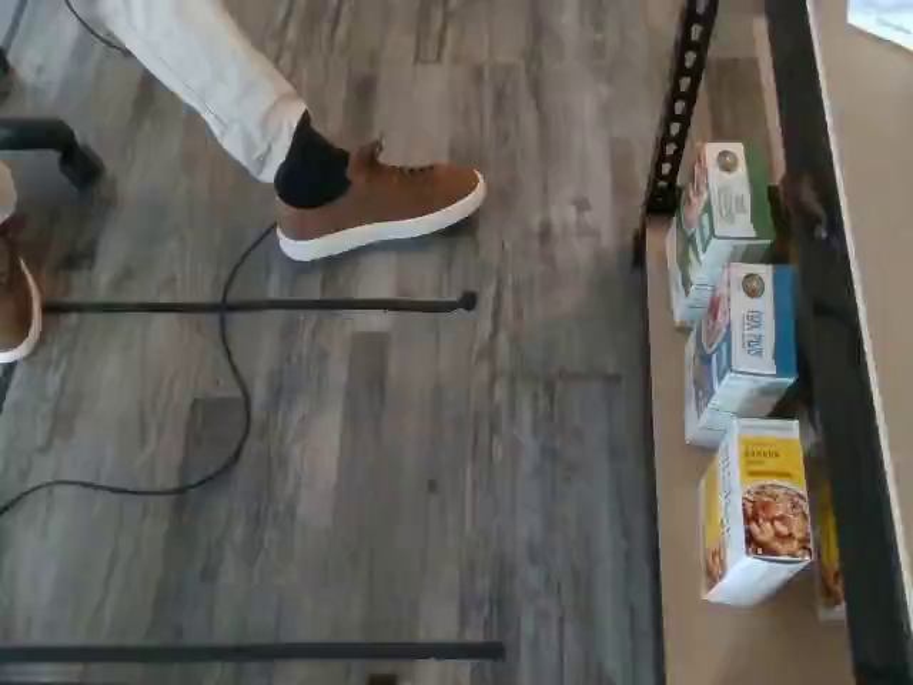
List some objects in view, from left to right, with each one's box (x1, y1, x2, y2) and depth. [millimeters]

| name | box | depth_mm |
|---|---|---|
| brown shoe | [0, 235, 41, 364] | 1157 |
| brown shoe | [277, 141, 486, 261] | 1147 |
| green food box | [666, 143, 775, 327] | 900 |
| blue food box | [685, 264, 797, 448] | 813 |
| yellow cereal box | [700, 418, 812, 605] | 744 |

